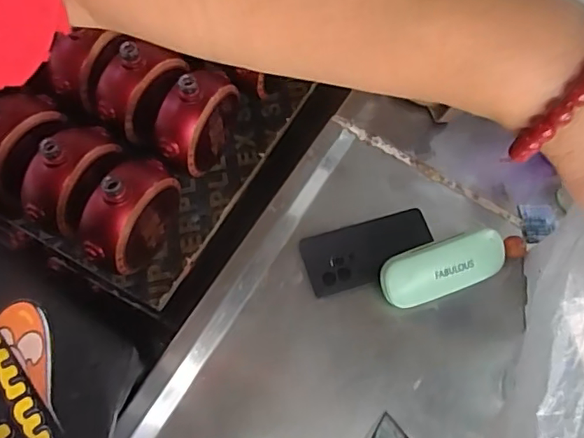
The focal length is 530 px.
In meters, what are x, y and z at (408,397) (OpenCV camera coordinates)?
(0.132, 0.201, 0.601)

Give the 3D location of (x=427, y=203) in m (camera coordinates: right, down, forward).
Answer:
(0.183, -0.020, 0.716)

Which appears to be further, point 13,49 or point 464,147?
point 464,147

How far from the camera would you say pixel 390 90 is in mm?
213

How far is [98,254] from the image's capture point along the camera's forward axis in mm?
613

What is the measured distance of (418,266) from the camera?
24.29 inches

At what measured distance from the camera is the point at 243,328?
61.8 centimetres

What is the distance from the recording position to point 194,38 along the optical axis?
217 millimetres

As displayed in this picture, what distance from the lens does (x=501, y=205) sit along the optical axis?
0.71m

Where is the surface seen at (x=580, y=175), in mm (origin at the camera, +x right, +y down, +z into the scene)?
(98, -15, 178)

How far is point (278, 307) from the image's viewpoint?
0.63 metres

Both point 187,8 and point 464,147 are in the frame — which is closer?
point 187,8

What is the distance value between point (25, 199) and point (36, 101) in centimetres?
13.4

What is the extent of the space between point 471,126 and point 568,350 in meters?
0.55

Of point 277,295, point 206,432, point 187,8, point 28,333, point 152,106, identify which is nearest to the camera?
point 187,8

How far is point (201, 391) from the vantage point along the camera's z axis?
0.59 metres

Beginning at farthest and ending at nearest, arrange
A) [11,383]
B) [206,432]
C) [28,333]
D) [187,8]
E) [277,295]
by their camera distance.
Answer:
[277,295] → [206,432] → [28,333] → [11,383] → [187,8]

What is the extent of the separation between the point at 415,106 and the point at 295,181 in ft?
0.68

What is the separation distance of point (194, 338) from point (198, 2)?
0.47 m

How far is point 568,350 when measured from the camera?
0.23 meters

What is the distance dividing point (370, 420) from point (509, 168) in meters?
0.39

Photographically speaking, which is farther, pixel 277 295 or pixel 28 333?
pixel 277 295

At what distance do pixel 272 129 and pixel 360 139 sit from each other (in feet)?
0.47
